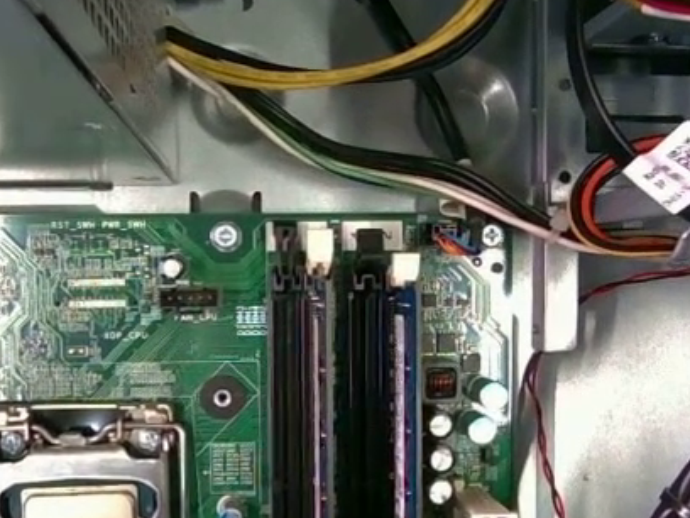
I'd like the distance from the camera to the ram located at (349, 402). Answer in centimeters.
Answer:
17.7 cm
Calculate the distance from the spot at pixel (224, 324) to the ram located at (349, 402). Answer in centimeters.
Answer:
3.9 cm
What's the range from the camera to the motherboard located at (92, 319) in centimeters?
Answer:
17.3 cm
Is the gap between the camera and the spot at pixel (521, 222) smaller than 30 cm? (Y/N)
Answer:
Y
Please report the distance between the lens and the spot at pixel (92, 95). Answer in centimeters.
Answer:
9.2 cm
